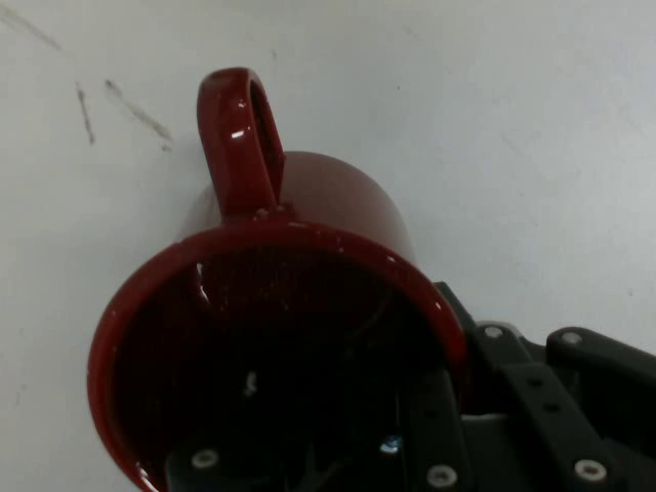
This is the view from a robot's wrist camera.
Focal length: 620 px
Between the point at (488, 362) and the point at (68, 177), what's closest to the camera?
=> The point at (488, 362), by the look of it.
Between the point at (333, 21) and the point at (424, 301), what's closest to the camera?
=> The point at (424, 301), by the look of it.
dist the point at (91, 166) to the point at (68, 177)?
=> I get 1.2 cm.
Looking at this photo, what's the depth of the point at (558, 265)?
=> 26.5 cm or so.
